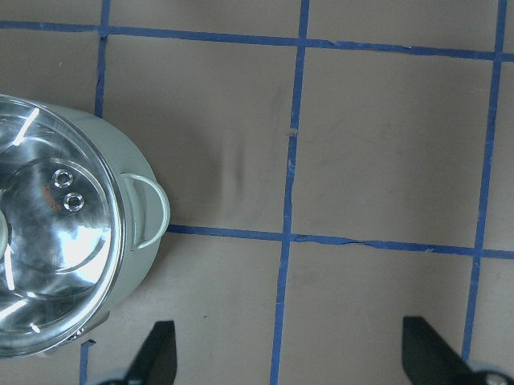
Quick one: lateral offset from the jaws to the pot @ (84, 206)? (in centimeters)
21.2 cm left

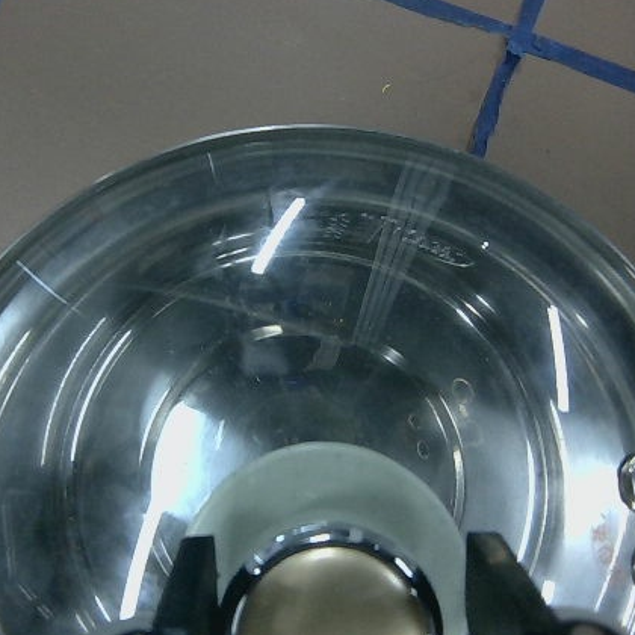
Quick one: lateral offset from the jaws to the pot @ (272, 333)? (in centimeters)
1.8 cm left

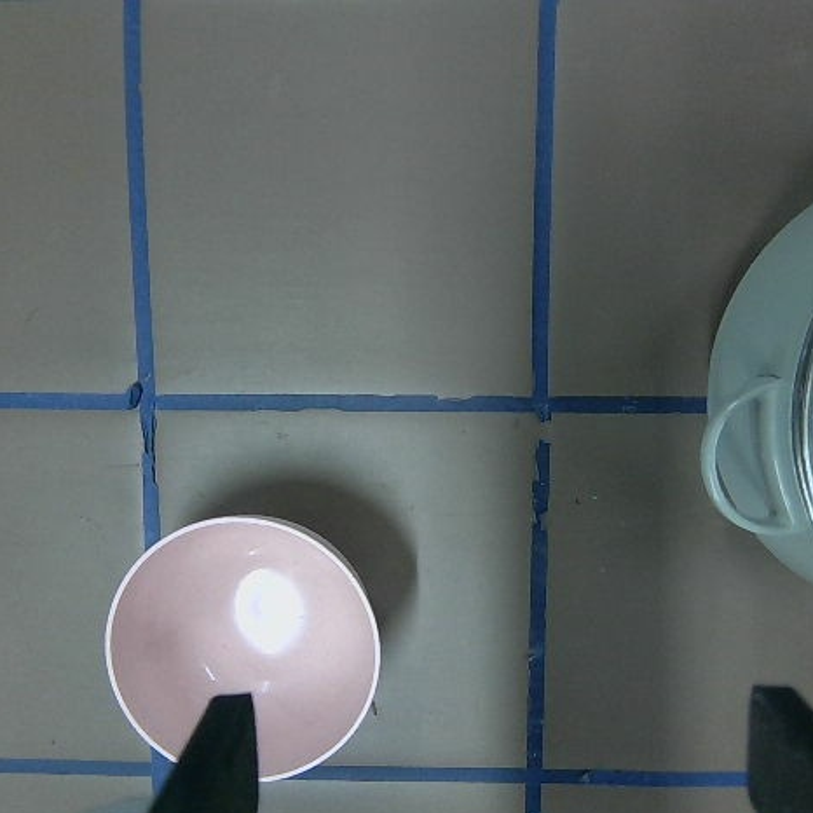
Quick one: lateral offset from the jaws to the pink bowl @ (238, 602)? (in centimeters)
13.6 cm left

